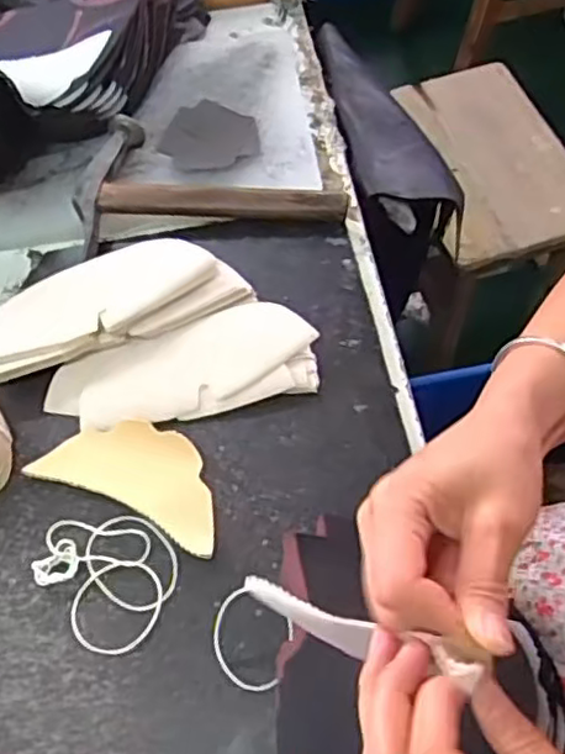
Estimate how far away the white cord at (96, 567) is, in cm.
46.8
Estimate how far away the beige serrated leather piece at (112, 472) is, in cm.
49.4
